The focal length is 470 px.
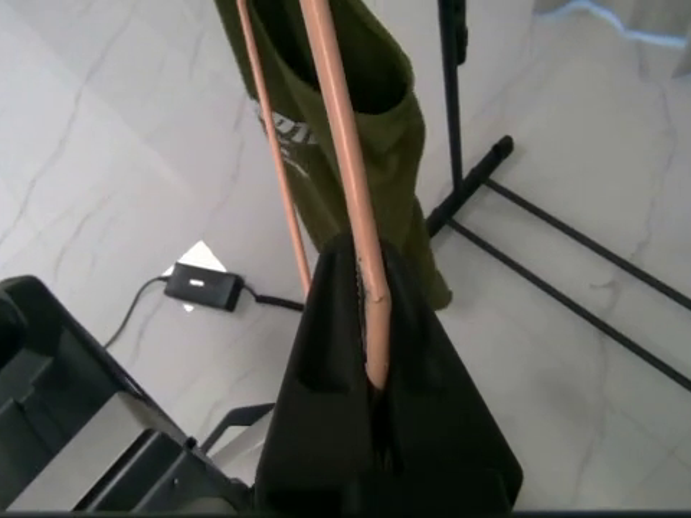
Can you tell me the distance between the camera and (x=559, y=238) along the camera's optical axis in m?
1.125

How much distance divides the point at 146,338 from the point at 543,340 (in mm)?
1016

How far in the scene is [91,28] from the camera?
1.818 metres

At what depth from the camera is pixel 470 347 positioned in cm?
107.8

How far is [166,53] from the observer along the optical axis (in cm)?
167.7

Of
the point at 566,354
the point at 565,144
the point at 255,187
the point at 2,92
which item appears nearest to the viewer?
the point at 566,354

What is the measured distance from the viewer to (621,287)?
1.052 m

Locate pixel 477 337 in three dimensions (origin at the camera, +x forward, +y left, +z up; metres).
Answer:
(1.084, -0.299, -0.180)

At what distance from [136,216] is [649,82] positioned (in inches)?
58.32

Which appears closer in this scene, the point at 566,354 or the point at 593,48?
the point at 566,354

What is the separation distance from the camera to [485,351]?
1069 millimetres

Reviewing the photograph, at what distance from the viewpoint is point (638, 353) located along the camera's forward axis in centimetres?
99.1

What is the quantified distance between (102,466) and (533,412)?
2.849ft

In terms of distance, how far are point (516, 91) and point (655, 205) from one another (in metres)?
0.464

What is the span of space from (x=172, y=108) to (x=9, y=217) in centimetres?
68.1

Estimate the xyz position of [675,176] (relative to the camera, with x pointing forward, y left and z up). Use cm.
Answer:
(111.7, -76.5, 19.2)

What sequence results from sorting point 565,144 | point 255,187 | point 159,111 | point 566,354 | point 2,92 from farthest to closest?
1. point 2,92
2. point 159,111
3. point 255,187
4. point 565,144
5. point 566,354

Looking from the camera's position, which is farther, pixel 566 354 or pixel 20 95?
pixel 20 95

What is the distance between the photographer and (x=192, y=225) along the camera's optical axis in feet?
4.504

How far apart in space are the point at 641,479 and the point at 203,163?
4.457 feet

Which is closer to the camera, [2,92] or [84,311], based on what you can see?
[84,311]

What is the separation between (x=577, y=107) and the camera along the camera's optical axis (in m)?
1.244

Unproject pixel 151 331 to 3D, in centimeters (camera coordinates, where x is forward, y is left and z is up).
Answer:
(127.4, 54.3, -20.4)
